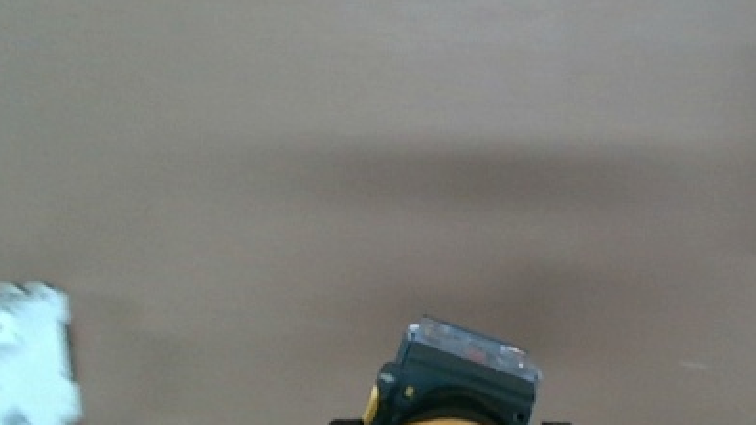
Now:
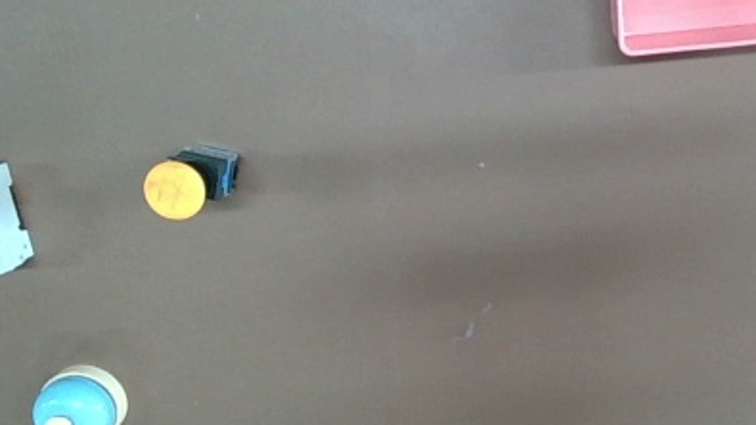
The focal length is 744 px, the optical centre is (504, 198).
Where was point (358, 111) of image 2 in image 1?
[541, 279]
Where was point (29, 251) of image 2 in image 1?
[76, 411]
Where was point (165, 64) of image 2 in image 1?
[295, 188]
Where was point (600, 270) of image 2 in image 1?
out of view
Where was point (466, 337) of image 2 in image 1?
out of view
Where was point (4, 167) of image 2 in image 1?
[60, 297]
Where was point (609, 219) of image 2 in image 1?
out of view
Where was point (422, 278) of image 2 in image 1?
out of view
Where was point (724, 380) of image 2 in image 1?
out of view
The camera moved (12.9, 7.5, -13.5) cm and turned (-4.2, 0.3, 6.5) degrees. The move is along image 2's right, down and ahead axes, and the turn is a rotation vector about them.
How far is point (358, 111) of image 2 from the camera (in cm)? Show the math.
Same point in image 1: (541, 279)
Lens distortion: small
With the camera's turn undone = (541, 279) rotated by (4.2, -0.3, -6.5) degrees = (543, 220)
Parallax in x = 543 - 358 = 185 px
Pixels from centre = 543 - 504 = 39 px
Depth = (focal length * move right - pixels from centre * move ahead) / parallax = (744 * 12.9 - 39 * (-13.5)) / 185 = (9597.6 - (-526.5)) / 185 = 10124.1 / 185 = 54.7 cm
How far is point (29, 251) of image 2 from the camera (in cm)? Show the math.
Same point in image 1: (76, 411)
Lens distortion: small
With the camera's turn undone = (76, 411) rotated by (4.2, -0.3, -6.5) degrees = (103, 400)
Parallax in y = 400 - 251 = 149 px
Pixels from centre = 400 - 198 = 202 px
Depth = (focal length * move down - pixels from centre * move ahead) / parallax = (744 * 7.5 - 202 * (-13.5)) / 149 = (5580 - (-2727)) / 149 = 8307 / 149 = 55.8 cm
